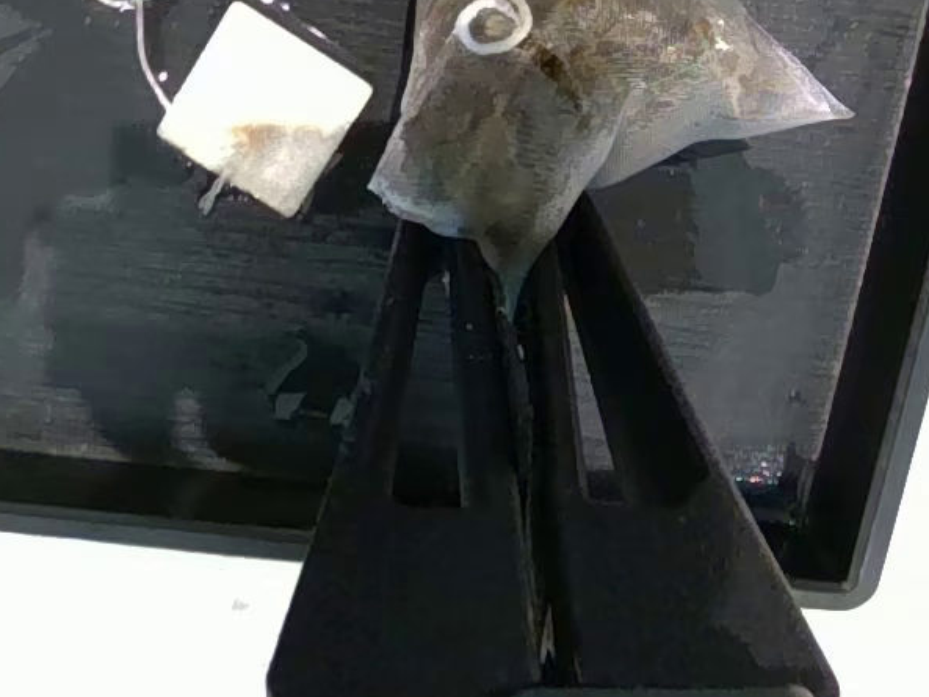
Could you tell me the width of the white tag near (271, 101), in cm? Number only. 2.1
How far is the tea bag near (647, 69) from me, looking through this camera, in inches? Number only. 4.0
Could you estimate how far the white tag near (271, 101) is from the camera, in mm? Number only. 134
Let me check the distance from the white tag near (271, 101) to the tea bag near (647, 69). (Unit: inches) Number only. 2.1
